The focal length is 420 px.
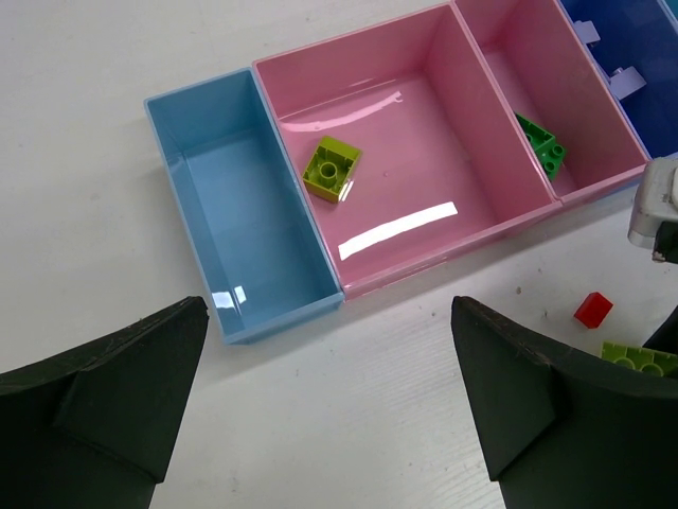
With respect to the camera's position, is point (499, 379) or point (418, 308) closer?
point (499, 379)

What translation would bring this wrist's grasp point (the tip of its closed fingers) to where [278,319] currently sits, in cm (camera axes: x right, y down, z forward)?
(-3.0, 1.7, 8.6)

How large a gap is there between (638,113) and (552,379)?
0.369m

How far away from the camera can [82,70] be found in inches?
13.65

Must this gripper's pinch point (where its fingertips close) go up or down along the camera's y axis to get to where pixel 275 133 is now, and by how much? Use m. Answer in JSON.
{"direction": "up", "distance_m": 0.097}

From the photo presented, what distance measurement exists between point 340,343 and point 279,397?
5.8cm

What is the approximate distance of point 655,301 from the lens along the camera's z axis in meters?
0.325

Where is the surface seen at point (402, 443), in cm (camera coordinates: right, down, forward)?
(4.3, 13.0, 29.3)

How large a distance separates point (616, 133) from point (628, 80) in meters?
0.079

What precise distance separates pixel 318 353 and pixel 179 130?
192 mm

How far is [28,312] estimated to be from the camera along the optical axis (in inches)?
11.84

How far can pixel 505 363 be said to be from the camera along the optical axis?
101mm

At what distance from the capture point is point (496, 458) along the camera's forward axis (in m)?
0.109

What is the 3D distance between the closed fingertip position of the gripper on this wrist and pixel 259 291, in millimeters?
170

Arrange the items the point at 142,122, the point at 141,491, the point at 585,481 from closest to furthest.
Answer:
the point at 585,481 → the point at 141,491 → the point at 142,122

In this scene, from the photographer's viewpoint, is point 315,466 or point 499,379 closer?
point 499,379

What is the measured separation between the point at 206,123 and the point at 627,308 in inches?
13.94

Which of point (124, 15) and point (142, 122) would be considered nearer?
point (142, 122)

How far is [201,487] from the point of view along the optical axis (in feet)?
0.922

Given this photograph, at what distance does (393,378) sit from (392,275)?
93mm

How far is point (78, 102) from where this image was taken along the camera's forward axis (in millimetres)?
340

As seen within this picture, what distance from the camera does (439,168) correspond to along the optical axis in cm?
33.8

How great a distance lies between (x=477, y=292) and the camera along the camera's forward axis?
32.0cm

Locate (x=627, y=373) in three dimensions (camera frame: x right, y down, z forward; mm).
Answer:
(54, 22, 78)

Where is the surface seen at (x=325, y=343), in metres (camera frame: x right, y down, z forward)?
(-0.012, 0.061, 0.307)

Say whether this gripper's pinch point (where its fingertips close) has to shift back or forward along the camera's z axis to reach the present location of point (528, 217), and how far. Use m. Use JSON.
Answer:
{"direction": "forward", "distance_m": 0.106}

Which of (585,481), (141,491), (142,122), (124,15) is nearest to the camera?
(585,481)
